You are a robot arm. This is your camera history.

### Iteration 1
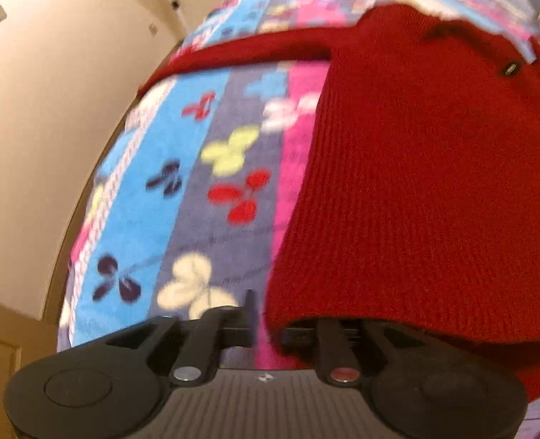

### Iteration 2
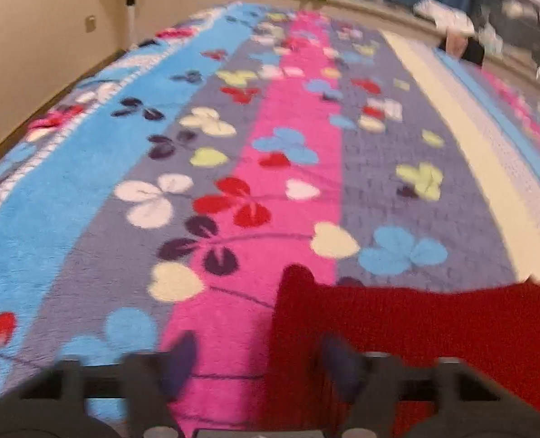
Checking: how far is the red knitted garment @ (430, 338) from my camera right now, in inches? 7.1
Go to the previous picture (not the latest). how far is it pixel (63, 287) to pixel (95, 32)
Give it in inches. 52.4
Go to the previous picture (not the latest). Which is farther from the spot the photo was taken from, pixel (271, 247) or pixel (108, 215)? pixel (108, 215)
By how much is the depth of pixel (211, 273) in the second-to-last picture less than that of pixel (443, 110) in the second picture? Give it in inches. 14.7
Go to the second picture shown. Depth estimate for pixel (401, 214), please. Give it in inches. 12.7
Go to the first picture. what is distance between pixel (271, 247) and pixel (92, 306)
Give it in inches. 7.7
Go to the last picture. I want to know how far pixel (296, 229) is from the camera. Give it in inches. 11.3
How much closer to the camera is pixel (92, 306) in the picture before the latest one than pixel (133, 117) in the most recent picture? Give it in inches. 6.4
